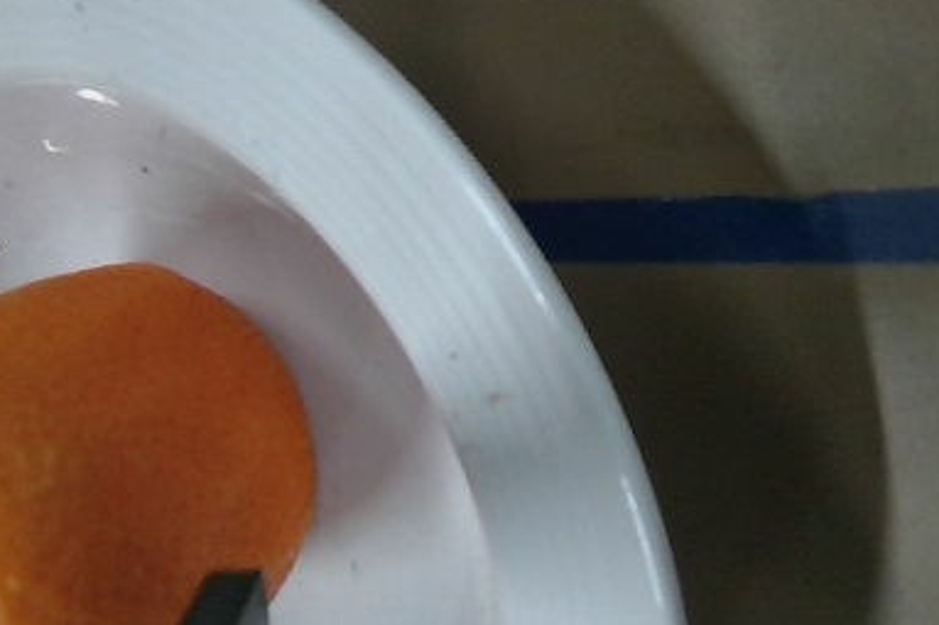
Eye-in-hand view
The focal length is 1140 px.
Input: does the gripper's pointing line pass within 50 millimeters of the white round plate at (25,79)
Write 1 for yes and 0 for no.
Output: 0
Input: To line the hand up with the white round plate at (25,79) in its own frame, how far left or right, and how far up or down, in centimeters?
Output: left 9.4 centimeters, up 7.1 centimeters
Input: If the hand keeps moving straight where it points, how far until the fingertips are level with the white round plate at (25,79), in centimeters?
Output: 3.6 centimeters
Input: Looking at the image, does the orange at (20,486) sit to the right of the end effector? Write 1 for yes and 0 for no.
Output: 0
